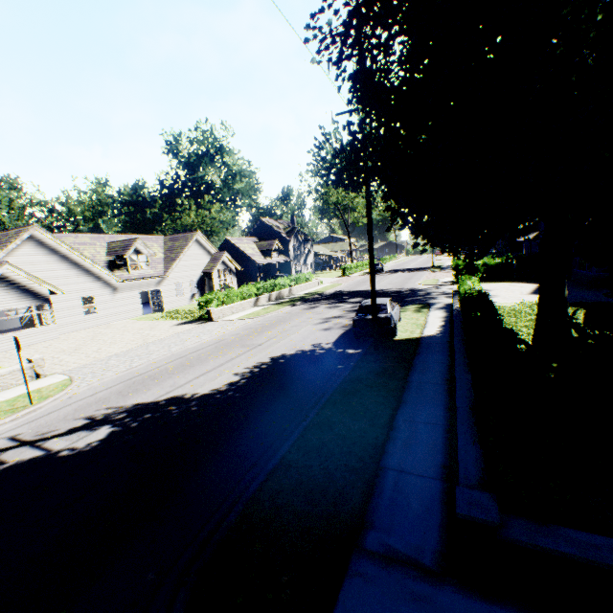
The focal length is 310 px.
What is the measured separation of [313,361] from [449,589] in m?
8.66

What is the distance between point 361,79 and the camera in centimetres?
768

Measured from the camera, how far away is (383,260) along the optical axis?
261ft

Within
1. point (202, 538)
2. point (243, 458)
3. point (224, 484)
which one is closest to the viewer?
point (202, 538)

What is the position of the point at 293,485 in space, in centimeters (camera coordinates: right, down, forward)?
(-23, 322, 553)

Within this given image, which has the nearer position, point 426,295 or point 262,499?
point 262,499

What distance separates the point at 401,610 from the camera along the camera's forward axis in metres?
3.48

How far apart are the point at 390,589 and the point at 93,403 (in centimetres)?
1012

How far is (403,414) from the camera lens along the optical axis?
7543mm

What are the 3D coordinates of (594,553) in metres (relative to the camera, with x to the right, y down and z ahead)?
(3.04, 2.60, 3.23)

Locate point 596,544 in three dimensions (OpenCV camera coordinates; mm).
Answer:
(3102, 2548, 3281)

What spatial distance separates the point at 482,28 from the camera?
574 centimetres

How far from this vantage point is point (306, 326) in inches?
714

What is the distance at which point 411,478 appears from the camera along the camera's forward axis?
17.9 feet

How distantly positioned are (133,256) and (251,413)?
89.7ft

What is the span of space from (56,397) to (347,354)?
10591 millimetres

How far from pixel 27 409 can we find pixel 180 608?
9588mm

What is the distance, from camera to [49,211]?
64250 millimetres

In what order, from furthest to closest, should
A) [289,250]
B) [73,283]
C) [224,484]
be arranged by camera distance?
[289,250], [73,283], [224,484]

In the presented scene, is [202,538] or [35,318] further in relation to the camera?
[35,318]

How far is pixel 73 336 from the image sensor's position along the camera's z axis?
70.1ft

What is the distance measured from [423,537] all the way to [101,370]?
544 inches

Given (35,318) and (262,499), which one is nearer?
(262,499)
